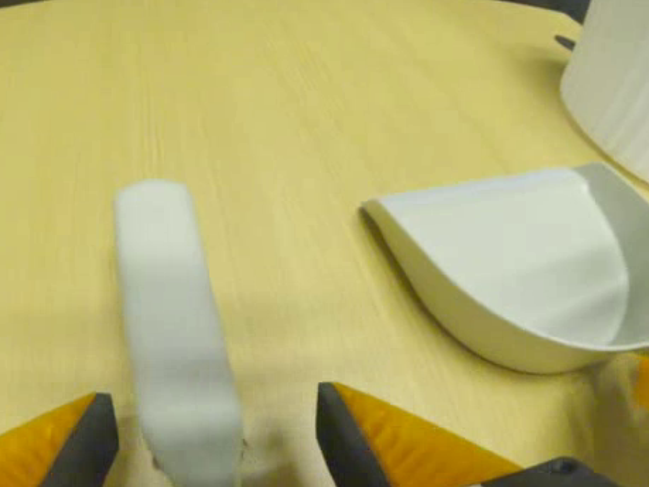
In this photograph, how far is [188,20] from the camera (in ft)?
1.150

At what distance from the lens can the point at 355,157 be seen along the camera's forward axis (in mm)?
280

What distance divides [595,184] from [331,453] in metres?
0.295

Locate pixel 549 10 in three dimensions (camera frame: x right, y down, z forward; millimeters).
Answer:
(394, -393, 576)

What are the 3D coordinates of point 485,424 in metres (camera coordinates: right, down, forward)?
(0.083, 0.098, 0.194)

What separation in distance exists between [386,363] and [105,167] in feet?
0.644

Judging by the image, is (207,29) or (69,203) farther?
(207,29)

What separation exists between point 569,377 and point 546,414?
0.029 m

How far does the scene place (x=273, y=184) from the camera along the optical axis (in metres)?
0.255

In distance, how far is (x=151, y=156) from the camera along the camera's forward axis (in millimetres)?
250

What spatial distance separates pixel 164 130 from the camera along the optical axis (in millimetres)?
264

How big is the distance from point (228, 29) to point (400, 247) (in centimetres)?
27.3

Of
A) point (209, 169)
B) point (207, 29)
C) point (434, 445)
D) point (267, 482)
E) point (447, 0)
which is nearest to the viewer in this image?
point (434, 445)

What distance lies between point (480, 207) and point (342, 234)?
0.092 meters

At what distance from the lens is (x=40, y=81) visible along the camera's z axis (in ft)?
0.884

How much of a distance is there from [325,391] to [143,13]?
397 mm

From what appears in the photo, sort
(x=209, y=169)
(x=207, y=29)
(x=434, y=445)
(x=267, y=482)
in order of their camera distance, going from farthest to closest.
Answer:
(x=207, y=29) → (x=209, y=169) → (x=267, y=482) → (x=434, y=445)

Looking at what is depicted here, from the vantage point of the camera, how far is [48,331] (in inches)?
6.97

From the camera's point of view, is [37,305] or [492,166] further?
[492,166]

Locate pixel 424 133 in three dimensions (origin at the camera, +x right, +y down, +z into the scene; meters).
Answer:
(0.073, -0.084, 0.305)

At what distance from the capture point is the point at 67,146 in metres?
0.240

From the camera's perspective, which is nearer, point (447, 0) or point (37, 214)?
point (37, 214)

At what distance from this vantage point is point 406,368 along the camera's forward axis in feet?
0.676
